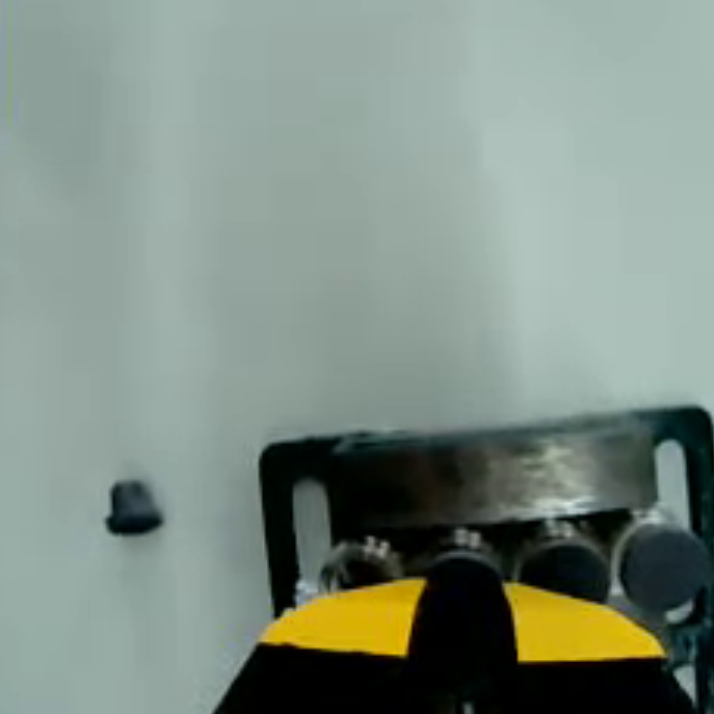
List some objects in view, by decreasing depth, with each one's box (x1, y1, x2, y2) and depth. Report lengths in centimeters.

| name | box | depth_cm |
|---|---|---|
| small black cap | [106, 480, 165, 536] | 18.0 |
| metal cylinder | [321, 536, 402, 592] | 14.1 |
| metal cylinder | [514, 521, 611, 602] | 12.6 |

